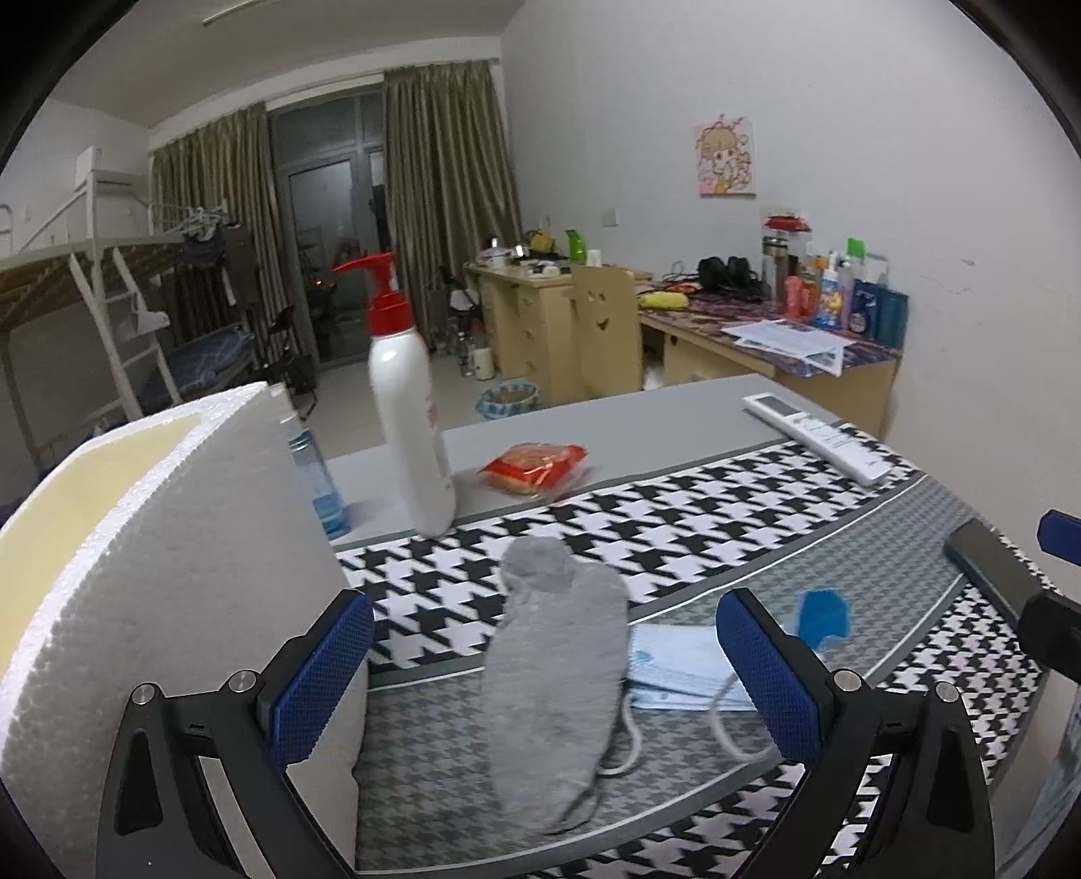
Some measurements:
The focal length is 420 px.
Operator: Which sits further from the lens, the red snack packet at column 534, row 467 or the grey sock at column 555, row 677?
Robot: Farther: the red snack packet
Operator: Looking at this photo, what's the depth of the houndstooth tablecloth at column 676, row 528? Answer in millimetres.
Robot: It's about 285 mm away.
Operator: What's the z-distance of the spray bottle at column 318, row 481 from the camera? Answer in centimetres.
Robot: Roughly 28.8 cm from the viewpoint.
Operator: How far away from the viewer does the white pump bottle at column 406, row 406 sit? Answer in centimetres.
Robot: It's roughly 24.3 cm from the lens.
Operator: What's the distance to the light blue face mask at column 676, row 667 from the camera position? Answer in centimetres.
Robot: 17.9 cm, roughly.
